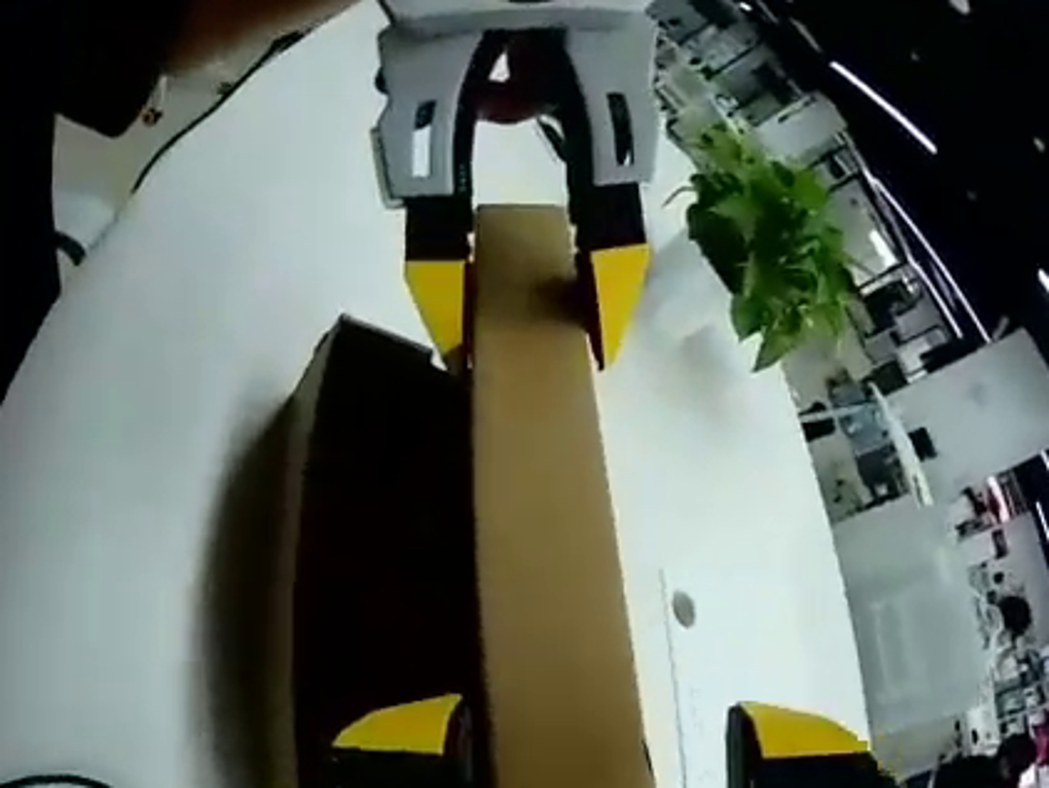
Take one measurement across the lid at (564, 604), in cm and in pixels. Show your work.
True span ≈ 3.9 cm
Opposite edges: (480, 615), (626, 596)
Span in the image = √((626 − 480)² + (615 − 596)²) = 147 px
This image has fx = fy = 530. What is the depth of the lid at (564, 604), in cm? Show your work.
Depth = focal length × true span ÷ span in the image = 530 × 3.9 ÷ 147 = 14.1 cm
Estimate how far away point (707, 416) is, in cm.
75.0
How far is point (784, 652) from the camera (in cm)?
65.1
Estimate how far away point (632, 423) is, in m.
0.598
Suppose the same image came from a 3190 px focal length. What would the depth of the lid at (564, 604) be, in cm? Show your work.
Depth = focal length × true span ÷ span in the image = 3190 × 3.9 ÷ 147 = 84.6 cm
